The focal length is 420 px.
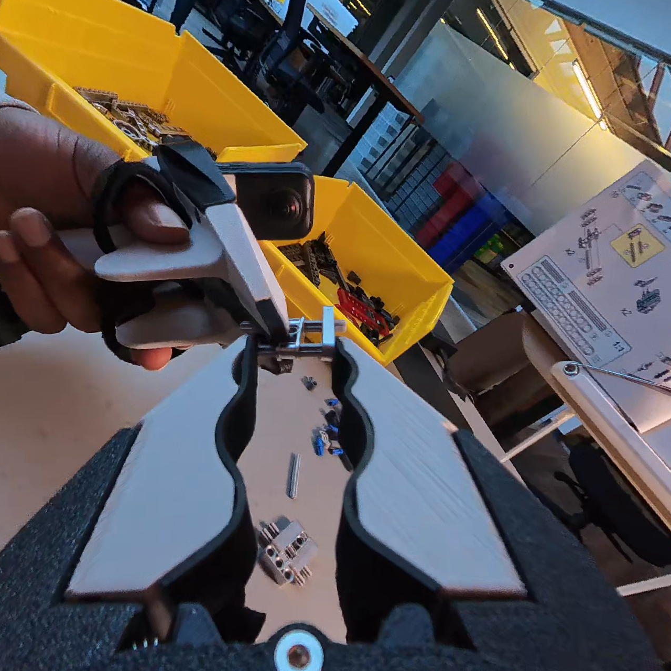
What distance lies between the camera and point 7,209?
0.186 meters

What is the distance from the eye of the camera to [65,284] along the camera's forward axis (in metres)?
0.175

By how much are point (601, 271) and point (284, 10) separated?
452.7 cm

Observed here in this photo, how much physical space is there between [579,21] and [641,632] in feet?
19.072

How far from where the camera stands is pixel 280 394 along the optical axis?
1.161 feet

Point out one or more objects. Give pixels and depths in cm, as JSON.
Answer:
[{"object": "open instruction booklet", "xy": [645, 298], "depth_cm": 35.8}, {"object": "axle", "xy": [293, 475], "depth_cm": 29.5}]

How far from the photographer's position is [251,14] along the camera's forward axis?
157.08 inches

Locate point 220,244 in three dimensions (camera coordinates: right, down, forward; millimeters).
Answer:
(-44, -32, 158)

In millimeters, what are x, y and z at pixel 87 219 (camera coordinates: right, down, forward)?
(-117, -53, 194)

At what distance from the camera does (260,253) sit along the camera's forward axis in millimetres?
162

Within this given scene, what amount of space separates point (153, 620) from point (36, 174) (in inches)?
7.82

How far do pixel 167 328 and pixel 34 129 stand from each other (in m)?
0.105

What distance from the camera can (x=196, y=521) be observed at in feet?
0.223

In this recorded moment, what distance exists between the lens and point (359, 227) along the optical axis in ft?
2.217

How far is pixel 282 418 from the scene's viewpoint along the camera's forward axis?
334mm
